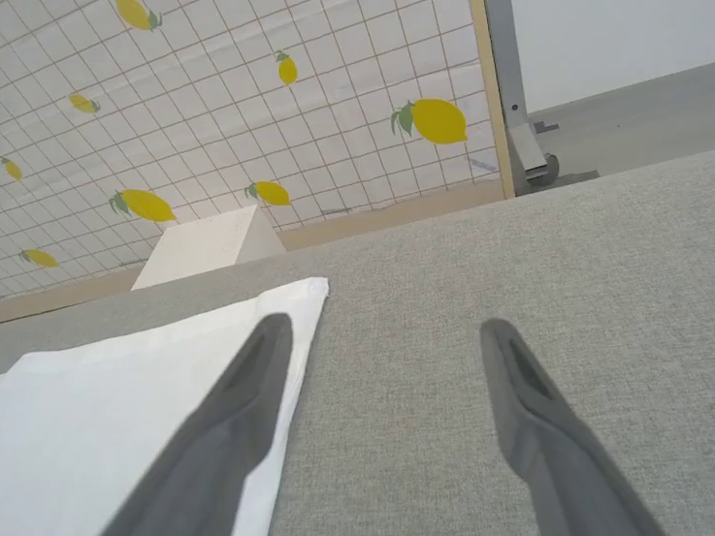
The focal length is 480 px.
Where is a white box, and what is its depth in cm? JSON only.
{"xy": [205, 242], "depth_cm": 87.1}
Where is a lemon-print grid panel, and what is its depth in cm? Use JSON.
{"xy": [184, 102], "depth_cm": 76.7}
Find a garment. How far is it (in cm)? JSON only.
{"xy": [39, 461], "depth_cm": 29.0}
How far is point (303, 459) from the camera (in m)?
0.23
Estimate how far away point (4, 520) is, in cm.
26.6
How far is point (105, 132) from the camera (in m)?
0.82
